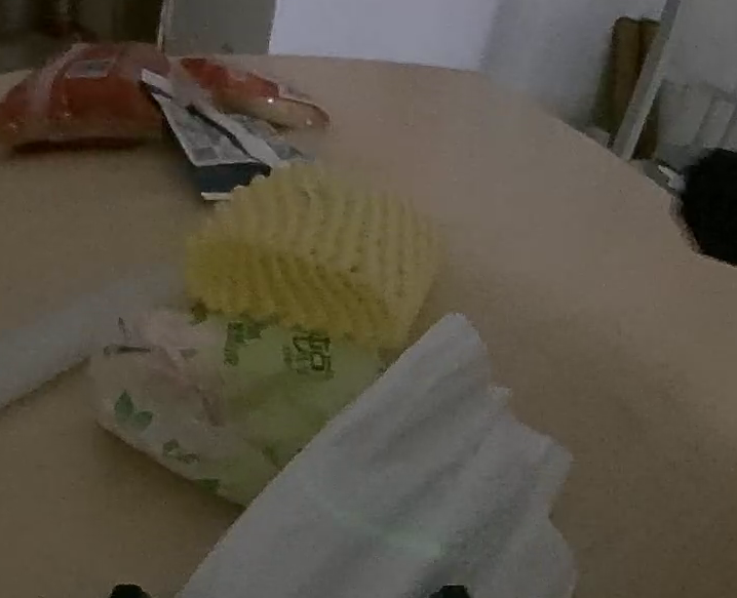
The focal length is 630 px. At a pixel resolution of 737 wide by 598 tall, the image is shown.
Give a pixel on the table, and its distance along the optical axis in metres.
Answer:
[644, 359], 0.243 metres

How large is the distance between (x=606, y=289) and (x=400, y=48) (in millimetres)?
1602

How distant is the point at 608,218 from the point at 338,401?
0.28 metres

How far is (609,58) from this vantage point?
2154 millimetres

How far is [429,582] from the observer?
114 mm

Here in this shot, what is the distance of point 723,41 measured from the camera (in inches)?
74.07

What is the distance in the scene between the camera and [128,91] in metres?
0.27

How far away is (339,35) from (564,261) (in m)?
1.48

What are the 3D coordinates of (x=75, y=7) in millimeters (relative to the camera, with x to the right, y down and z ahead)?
(-1569, -1767, 3088)

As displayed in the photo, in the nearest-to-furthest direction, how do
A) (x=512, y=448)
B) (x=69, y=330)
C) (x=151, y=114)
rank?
(x=512, y=448), (x=69, y=330), (x=151, y=114)

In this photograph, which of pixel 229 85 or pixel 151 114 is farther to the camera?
pixel 229 85

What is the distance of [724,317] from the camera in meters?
0.31

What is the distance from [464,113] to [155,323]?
1.207 feet

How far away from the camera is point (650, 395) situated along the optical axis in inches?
8.78

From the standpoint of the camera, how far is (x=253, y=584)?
10.3 cm

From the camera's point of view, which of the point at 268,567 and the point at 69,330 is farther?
the point at 69,330

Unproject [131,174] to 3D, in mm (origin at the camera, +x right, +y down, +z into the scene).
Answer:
(-102, -58, 264)

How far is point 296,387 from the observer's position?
0.471ft
